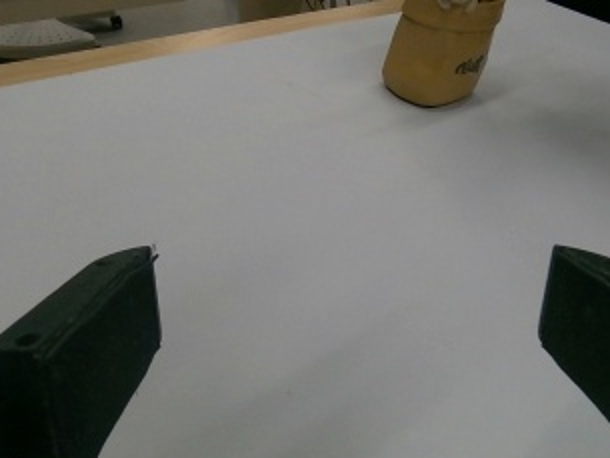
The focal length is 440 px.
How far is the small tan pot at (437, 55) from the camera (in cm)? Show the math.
True span ≈ 7.2 cm
Edges: (397, 31), (484, 60)
Span in pixels = √((484 − 397)² + (60 − 31)²) = 92 px
Depth = focal length × true span ÷ span in pixels = 440 × 7.2 ÷ 92 = 34.4 cm
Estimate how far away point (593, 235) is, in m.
0.25
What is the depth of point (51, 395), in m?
0.06
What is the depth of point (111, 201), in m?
0.25
